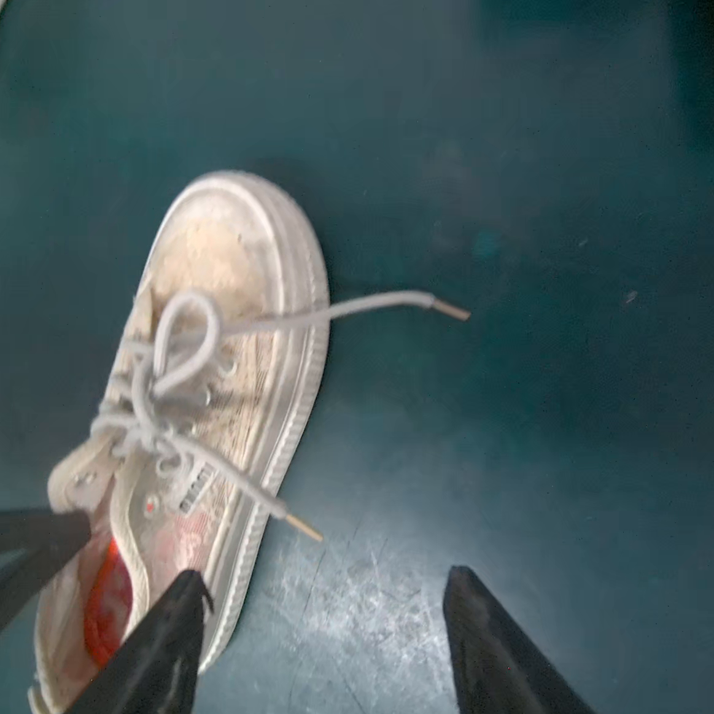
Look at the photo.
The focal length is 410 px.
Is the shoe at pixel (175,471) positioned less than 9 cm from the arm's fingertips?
No
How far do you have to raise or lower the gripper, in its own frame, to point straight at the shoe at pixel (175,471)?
Down: 3.4 cm
